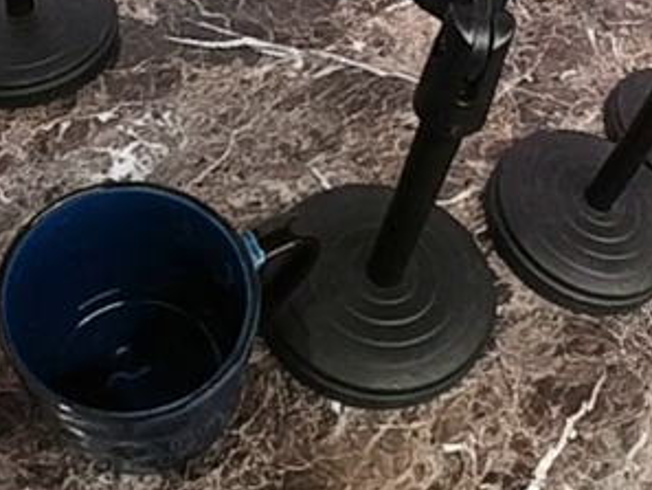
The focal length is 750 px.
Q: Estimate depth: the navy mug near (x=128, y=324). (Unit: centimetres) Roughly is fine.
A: 30
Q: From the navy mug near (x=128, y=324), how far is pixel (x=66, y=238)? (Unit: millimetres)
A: 57
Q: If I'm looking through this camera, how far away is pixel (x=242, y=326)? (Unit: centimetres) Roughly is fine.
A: 25
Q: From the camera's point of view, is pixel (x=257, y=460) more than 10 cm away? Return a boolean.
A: True
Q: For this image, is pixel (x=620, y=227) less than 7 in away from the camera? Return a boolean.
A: False
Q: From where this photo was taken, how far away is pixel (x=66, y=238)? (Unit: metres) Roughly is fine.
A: 0.26
